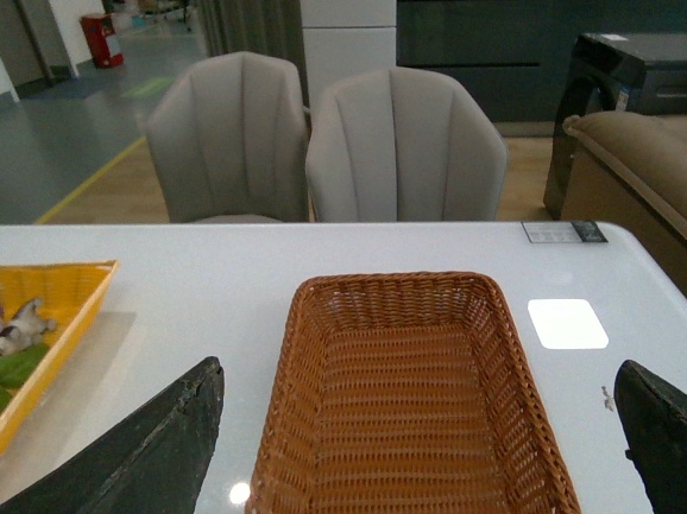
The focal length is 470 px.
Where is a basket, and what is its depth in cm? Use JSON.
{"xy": [408, 433], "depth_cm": 46.5}
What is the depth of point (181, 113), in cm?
132.3
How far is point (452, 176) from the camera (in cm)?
112.2
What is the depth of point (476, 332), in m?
0.563
